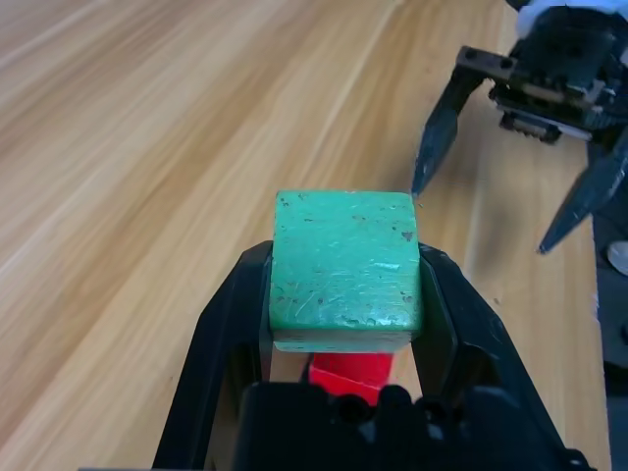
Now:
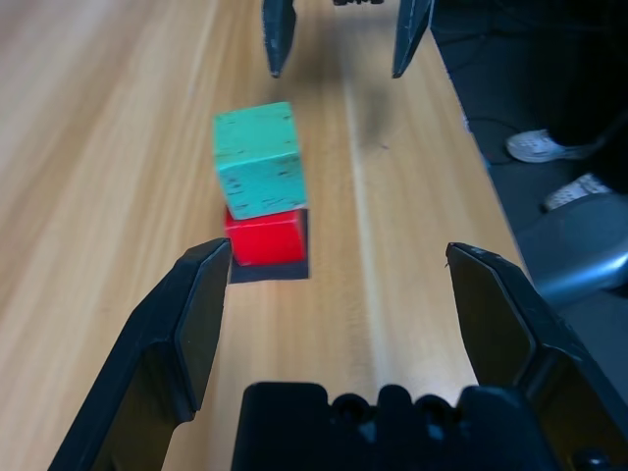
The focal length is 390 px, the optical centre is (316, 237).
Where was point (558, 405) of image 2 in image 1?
on the gripper
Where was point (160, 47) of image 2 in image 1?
[301, 86]
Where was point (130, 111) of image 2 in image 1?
[254, 152]
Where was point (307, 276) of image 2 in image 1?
hidden
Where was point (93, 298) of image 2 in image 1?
[162, 360]
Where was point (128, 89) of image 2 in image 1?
[258, 125]
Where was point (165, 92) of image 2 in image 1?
[292, 142]
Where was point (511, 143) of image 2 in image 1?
[617, 248]
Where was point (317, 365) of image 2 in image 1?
out of view
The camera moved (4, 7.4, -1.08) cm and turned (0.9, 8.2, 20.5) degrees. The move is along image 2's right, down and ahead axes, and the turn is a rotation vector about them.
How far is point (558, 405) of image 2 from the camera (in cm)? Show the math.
In image 1: it moves with the camera, so can't triangulate
Depth by eye ≈ 7.5 cm
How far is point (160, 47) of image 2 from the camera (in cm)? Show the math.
In image 1: (301, 86)
Lens distortion: small
With the camera's turn undone = (301, 86) rotated by (-0.9, -8.2, -20.5) degrees = (193, 114)
Disparity in y = 114 − 47 = 67 px
Pixels from centre = 114 − 237 = -123 px
Depth = (focal length × move down − pixels from centre × move ahead) / disparity = (390 × 7.4 − (-123) × (-1.08)) / 67 = (2886 − 132.84) / 67 = 2753.16 / 67 = 41.1 cm
